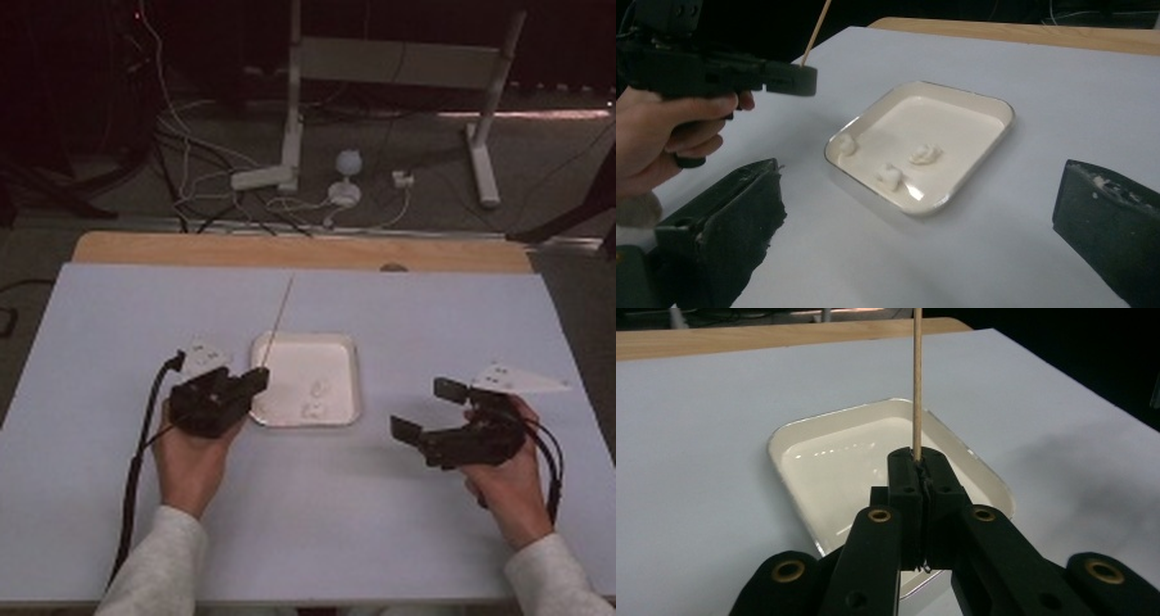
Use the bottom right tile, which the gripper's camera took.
- Does the surface at <828, 404> fall at a range of less than 47 cm from the camera?
1: Yes
2: No
- 1
- Does the shallow white tray located at <828, 462> fall at a range of less than 55 cm from the camera?
1: Yes
2: No
- 1
- Does the surface at <964, 333> fall at a range of less than 110 cm from the camera?
1: No
2: Yes
- 2
- Does the surface at <737, 417> fall at a range of less than 10 cm from the camera?
1: No
2: Yes
- 1
- Does the surface at <914, 538> fall at a range of less than 10 cm from the camera?
1: Yes
2: No
- 1
- Does the surface at <1079, 367> fall at a range of less than 50 cm from the camera?
1: No
2: Yes
- 1
- Judging from the image, how far is the surface at <828, 404> from the surface at <737, 417>?
1: 8.0 cm
2: 16.4 cm
- 1
